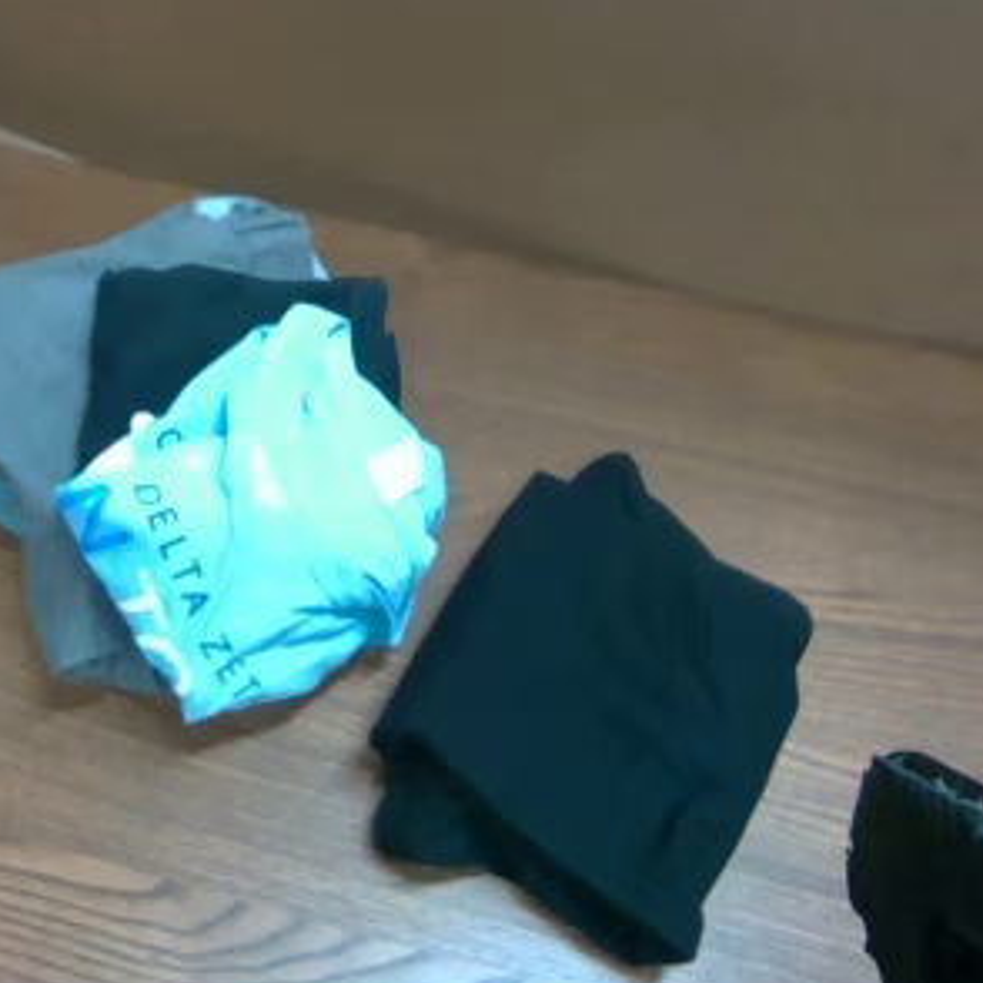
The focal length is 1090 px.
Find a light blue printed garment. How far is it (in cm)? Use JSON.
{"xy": [255, 516], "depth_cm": 54.6}
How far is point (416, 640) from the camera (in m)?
0.654
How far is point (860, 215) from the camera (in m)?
0.771
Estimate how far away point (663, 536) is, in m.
0.671
